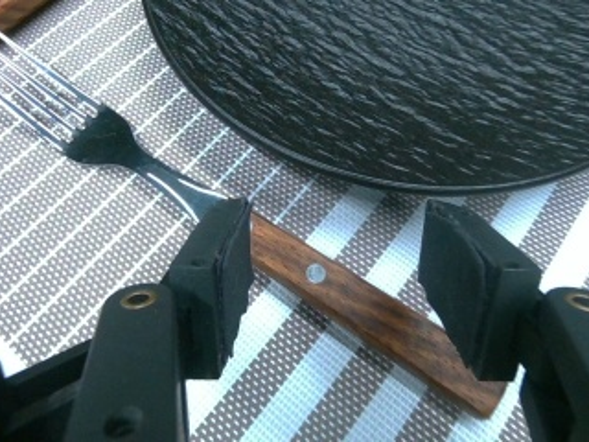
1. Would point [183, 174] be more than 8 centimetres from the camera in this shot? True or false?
True
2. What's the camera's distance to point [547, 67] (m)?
Around 0.145 metres.
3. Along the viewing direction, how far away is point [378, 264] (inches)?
5.2 inches.
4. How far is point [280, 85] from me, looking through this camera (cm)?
It's 13.8 centimetres away.
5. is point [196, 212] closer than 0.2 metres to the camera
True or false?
True
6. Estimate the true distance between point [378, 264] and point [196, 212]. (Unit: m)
They're about 0.065 metres apart.
